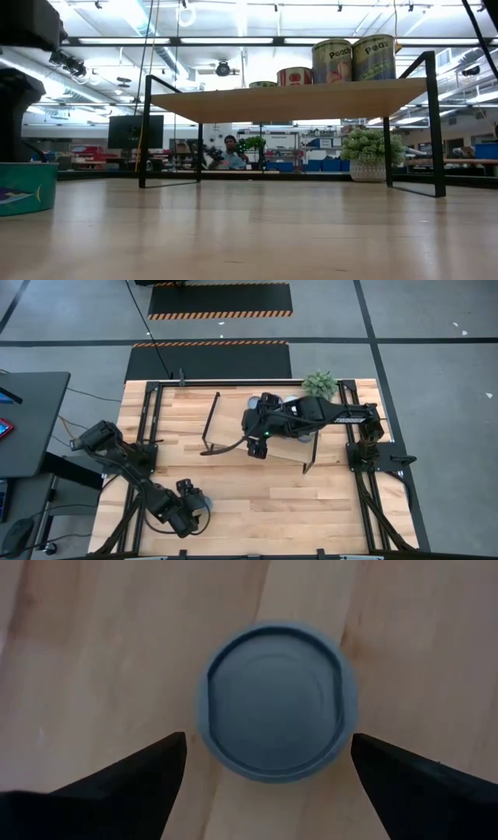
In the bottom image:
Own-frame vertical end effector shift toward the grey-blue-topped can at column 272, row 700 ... up
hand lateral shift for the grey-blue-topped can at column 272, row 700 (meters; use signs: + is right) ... -0.001
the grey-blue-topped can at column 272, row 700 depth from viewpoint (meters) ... 0.106
